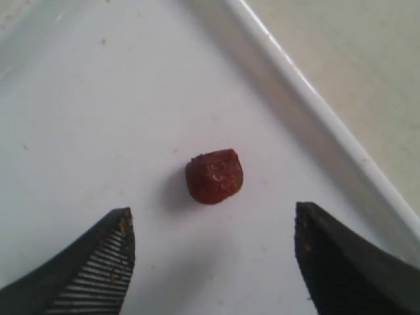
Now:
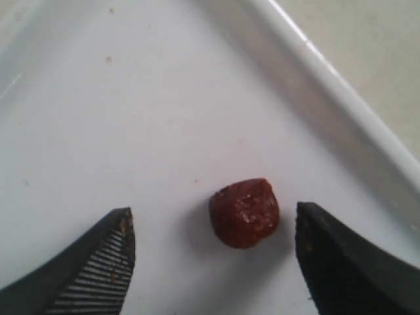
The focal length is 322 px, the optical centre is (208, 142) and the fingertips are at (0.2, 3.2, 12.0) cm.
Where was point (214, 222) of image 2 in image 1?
[188, 184]
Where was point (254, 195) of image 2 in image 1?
[223, 161]
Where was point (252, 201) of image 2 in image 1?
[221, 165]
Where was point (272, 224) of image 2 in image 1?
[237, 185]
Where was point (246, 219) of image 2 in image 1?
[216, 180]
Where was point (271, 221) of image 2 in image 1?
[236, 182]
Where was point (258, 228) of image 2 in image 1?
[226, 187]
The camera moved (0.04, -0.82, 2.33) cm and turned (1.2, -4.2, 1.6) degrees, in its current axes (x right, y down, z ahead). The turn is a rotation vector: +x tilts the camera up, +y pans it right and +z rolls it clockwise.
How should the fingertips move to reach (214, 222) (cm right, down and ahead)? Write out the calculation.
Match in image 1: (188, 184)
Lens distortion: small
With the camera's turn undone = (188, 184) rotated by (-1.2, 4.2, -1.6) degrees = (213, 191)
Parallax in y = 191 − 222 = -31 px
Pixels from centre = 191 − 142 = 49 px
Depth = (focal length × move down − pixels from centre × move ahead) / parallax = (322 × (-0.82) − 49 × 2.33) / (-31) = (-264.04 − 114.17) / (-31) = -378.21 / (-31) = 12.2 cm
Right of the camera = (x − centre x) × depth / focal length = (214 − 208) × 12.2 / 322 = 0.2 cm
Down from the camera = (y − centre y) × depth / focal length = (222 − 142) × 12.2 / 322 = 3.0 cm
From the fingertips = (right, down, depth) − fingertips = (0.2, 3.0, 12.2) − (0.2, 3.2, 12.0) = (0.0, -0.2, 0.2) cm
Between the fingers? yes
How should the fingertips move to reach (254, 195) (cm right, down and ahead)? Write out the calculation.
Match in image 1: (223, 161)
Lens distortion: small
With the camera's turn undone = (223, 161) rotated by (-1.2, 4.2, -1.6) degrees = (247, 167)
Parallax in y = 167 − 195 = -28 px
Pixels from centre = 167 − 142 = 25 px
Depth = (focal length × move down − pixels from centre × move ahead) / parallax = (322 × (-0.82) − 25 × 2.33) / (-28) = (-264.04 − 58.25) / (-28) = -322.29 / (-28) = 11.5 cm
Right of the camera = (x − centre x) × depth / focal length = (254 − 208) × 11.5 / 322 = 1.6 cm
Down from the camera = (y − centre y) × depth / focal length = (195 − 142) × 11.5 / 322 = 1.9 cm
From the fingertips = (right, down, depth) − fingertips = (1.6, 1.9, 11.5) − (0.2, 3.2, 12.0) = (1.4, -1.3, -0.5) cm
Between the fingers? maybe
